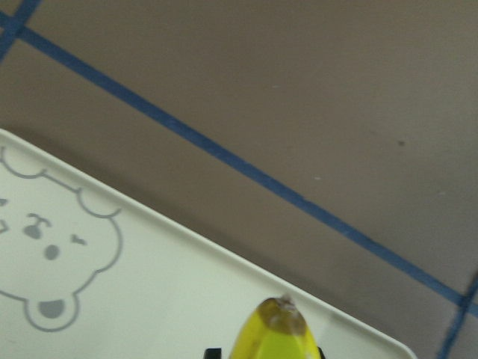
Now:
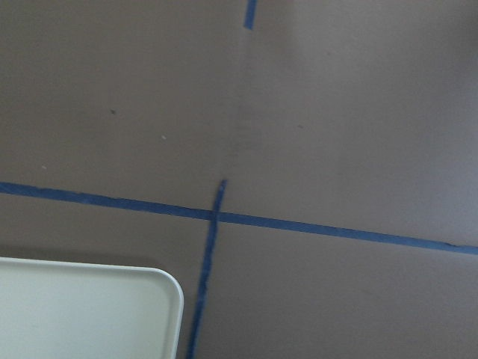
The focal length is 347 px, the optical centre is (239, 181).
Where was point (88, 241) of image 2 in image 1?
[332, 279]
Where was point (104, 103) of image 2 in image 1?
[401, 131]
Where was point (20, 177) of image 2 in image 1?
[291, 180]
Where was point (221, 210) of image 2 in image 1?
[473, 300]
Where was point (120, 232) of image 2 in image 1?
[366, 283]
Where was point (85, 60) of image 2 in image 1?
[399, 75]
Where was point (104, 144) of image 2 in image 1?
[386, 177]
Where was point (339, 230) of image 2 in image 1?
out of view
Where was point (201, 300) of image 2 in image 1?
out of view
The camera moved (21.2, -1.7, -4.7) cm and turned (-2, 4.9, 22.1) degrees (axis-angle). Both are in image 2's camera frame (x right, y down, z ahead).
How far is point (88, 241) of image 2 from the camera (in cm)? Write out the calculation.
In image 1: (332, 279)
Lens distortion: small
Without the rotation = (332, 279) rotated by (2, -4.9, -22.1) degrees = (328, 229)
Parallax in x = 328 - 88 = 240 px
Pixels from centre = 328 - 239 = 89 px
Depth = (focal length × move right - pixels from centre × move ahead) / parallax = (347 × 21.2 - 89 × (-4.7)) / 240 = (7356.4 - (-418.3)) / 240 = 7774.7 / 240 = 32.4 cm
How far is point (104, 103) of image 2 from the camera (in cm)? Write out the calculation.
In image 1: (401, 131)
Lens distortion: small
Without the rotation = (401, 131) rotated by (2, -4.9, -22.1) degrees = (336, 70)
Parallax in x = 336 - 104 = 232 px
Pixels from centre = 336 - 239 = 97 px
Depth = (focal length × move right - pixels from centre × move ahead) / parallax = (347 × 21.2 - 97 × (-4.7)) / 232 = (7356.4 - (-455.9)) / 232 = 7812.3 / 232 = 33.7 cm
